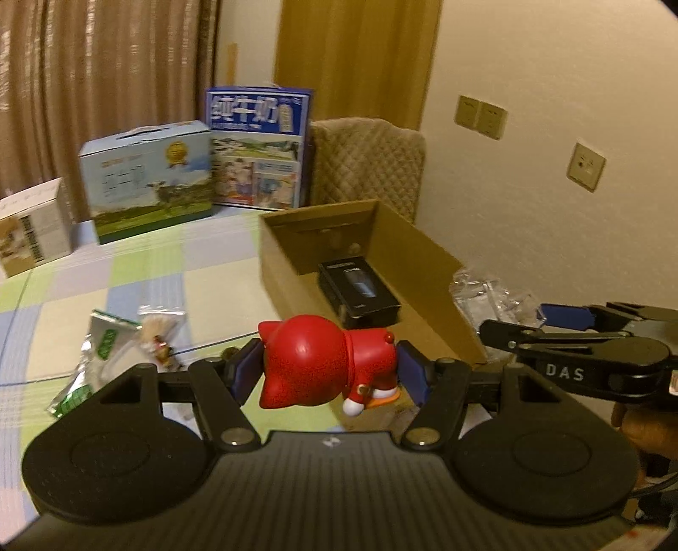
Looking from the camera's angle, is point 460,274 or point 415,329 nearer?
point 460,274

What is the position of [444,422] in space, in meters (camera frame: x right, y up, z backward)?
(0.027, -0.036, -0.065)

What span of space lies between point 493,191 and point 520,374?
32.94 inches

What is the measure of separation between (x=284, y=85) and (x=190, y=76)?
2.605 feet

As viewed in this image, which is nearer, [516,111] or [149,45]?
[516,111]

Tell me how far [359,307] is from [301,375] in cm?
31.4

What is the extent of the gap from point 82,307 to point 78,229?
0.290 meters

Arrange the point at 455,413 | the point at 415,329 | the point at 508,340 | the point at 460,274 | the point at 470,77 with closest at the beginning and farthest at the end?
the point at 455,413 → the point at 508,340 → the point at 460,274 → the point at 415,329 → the point at 470,77

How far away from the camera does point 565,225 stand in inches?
23.98

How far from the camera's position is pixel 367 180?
89.1cm

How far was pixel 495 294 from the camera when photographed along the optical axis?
226 millimetres

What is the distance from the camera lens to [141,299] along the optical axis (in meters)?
0.454

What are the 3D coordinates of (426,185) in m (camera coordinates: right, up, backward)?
(0.317, 0.280, -0.995)

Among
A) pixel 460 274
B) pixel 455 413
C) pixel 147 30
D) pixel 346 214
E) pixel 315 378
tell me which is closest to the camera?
pixel 455 413

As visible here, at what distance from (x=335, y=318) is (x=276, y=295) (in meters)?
0.096

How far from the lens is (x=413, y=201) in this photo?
3.368 ft

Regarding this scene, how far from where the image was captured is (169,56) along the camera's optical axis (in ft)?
3.428

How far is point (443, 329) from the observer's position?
456 mm

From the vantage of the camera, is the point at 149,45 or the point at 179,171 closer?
the point at 179,171

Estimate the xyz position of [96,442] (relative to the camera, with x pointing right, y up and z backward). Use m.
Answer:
(-0.050, -0.037, -0.046)

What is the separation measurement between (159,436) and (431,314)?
0.467m

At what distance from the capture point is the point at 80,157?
42.6cm

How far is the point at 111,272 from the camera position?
1.604 ft
